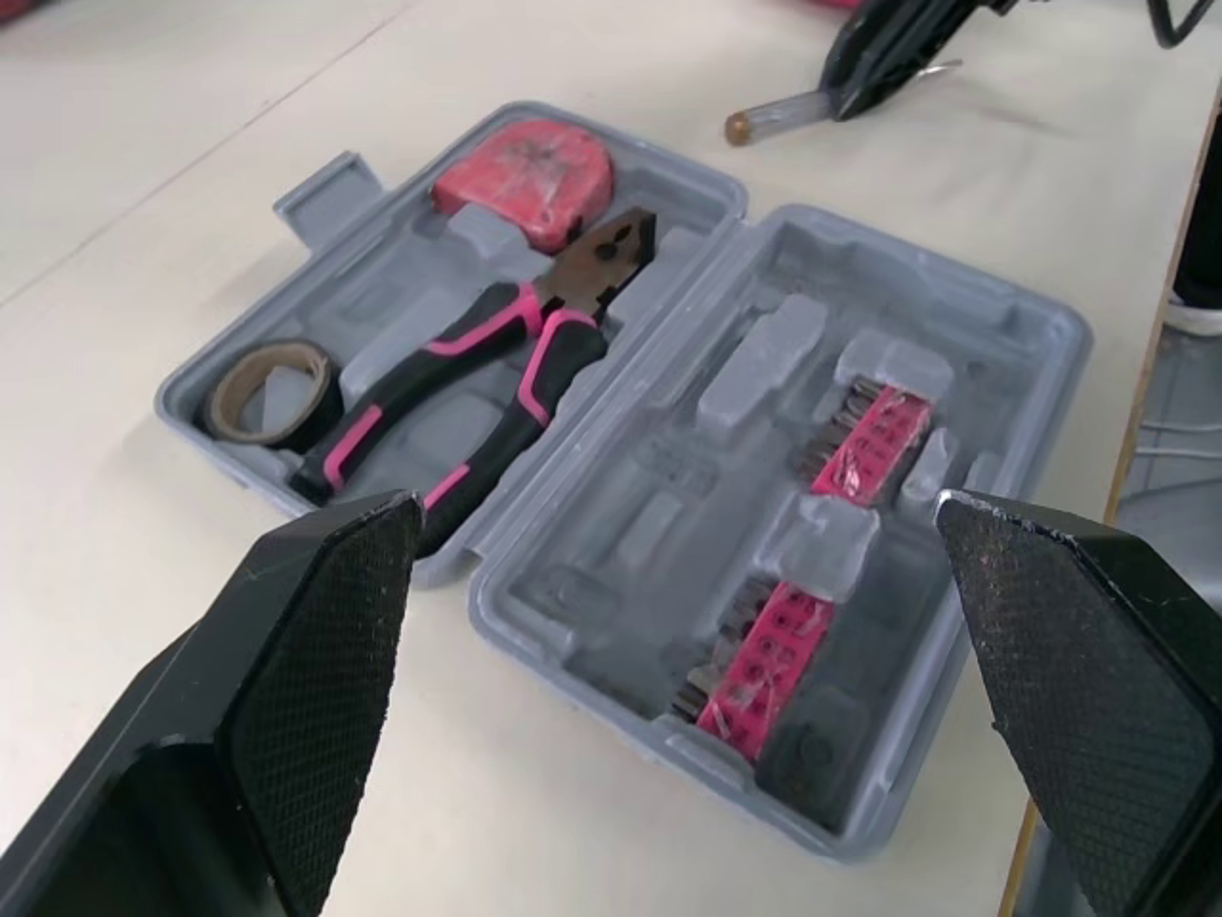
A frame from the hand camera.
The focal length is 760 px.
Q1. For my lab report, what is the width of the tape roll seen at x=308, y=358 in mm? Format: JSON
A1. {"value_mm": 43}

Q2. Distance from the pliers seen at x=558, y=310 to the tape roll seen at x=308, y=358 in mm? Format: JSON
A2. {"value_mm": 85}

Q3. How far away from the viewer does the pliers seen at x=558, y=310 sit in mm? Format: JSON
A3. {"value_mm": 252}

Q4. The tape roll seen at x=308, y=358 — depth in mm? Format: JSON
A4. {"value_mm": 249}

